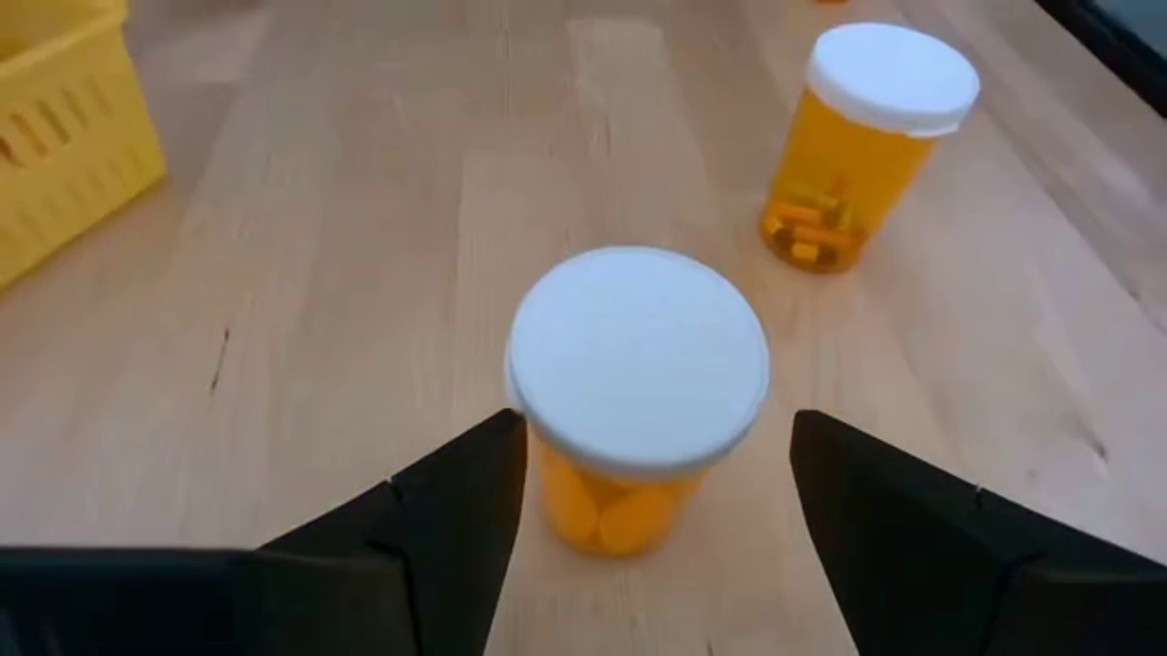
Which fits the blank to make this true, closer to or farther from: 'the white cap located at (639, 356) is ___ the camera than the pill bottle located at (894, 84)'? Format: JSON
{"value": "closer to"}

If the goal is to get the yellow basket located at (79, 139) farther from the photo's vertical midline, should I tap its right or left side? Format: JSON
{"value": "right"}

Which way does the pill bottle located at (894, 84) travel if it's shoved outward, away from the photo's middle, left or right? Format: JSON
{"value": "right"}

Shifting the white cap located at (639, 356) which way, left or right in the camera view, would widen the horizontal gap between it and the pill bottle located at (894, 84)? Format: JSON
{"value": "left"}

